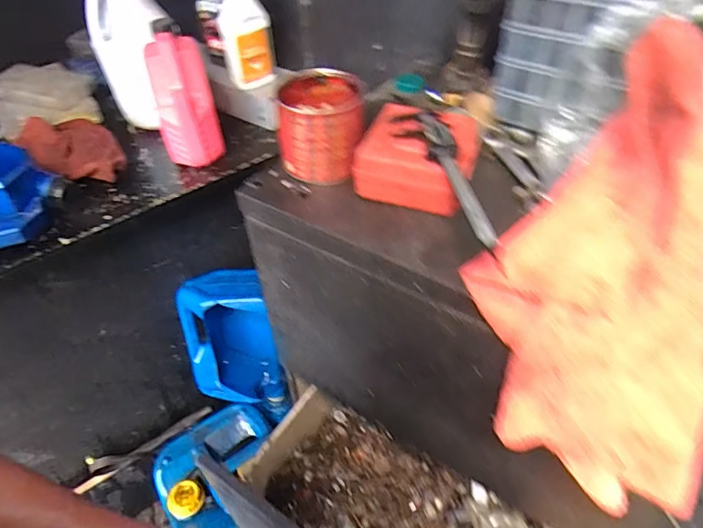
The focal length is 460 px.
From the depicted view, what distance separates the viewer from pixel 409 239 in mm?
471

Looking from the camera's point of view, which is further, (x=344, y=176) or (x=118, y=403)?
(x=118, y=403)

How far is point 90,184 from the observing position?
82.0 cm

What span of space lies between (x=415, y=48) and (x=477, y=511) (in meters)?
0.809

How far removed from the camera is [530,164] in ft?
1.828

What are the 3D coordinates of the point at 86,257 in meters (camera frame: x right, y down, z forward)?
(-0.454, -0.011, 0.792)

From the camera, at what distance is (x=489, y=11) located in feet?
1.898

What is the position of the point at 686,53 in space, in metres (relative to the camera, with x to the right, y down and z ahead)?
(0.275, -0.173, 0.380)

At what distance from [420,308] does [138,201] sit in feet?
1.910

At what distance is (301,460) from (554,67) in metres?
0.755

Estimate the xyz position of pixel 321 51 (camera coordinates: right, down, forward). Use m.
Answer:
(-0.067, -0.479, 1.043)

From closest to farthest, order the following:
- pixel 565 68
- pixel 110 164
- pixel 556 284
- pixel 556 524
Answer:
pixel 556 284 < pixel 565 68 < pixel 556 524 < pixel 110 164

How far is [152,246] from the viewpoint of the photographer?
0.875 m

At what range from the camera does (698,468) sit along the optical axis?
0.345 m

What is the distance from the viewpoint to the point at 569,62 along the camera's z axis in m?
0.503

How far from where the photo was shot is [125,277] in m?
0.892

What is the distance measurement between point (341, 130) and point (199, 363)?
0.756m

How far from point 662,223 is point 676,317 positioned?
0.256 feet

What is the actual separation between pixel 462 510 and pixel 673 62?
703 mm

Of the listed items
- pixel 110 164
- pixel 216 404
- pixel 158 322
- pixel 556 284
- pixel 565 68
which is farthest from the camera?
pixel 216 404

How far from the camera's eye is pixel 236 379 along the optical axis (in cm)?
119.3

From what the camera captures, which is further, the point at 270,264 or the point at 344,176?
the point at 270,264
